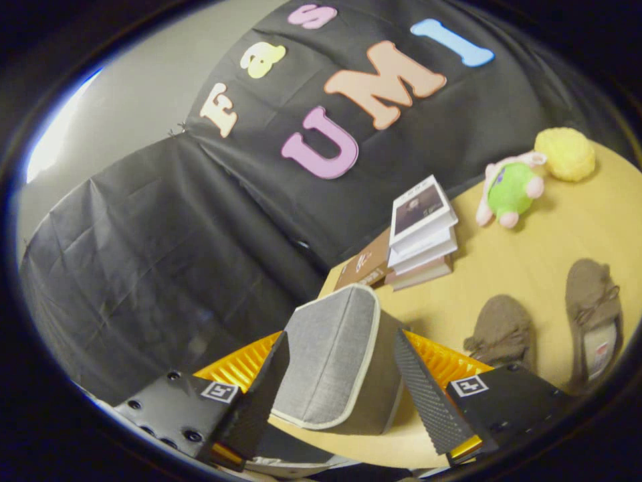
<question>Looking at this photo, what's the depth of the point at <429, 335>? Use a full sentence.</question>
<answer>The depth of the point at <429, 335> is 35.6 cm.</answer>
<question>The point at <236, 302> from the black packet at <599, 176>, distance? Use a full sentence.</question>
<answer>This image doesn't seem to have a black packet in it.</answer>
